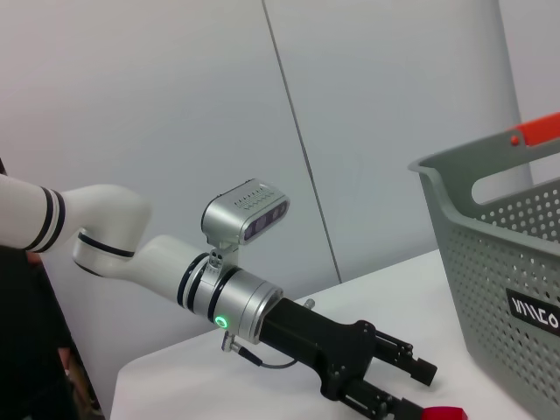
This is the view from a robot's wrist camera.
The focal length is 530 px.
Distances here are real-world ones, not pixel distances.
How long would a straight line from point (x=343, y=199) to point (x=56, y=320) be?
Approximately 45.1 cm.
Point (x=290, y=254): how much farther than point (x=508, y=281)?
Approximately 45.0 cm.
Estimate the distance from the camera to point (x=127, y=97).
Approximately 73.4 cm.
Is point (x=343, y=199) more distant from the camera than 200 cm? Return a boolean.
False
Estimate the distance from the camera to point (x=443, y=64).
Approximately 81.7 cm.
